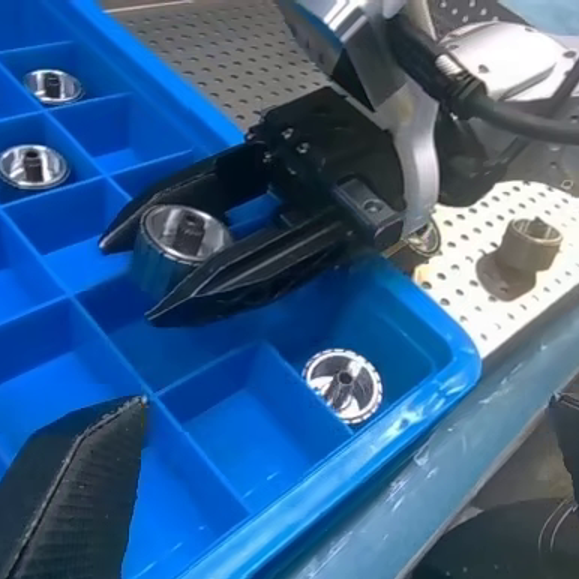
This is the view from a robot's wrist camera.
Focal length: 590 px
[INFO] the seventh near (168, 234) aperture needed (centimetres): 3.5
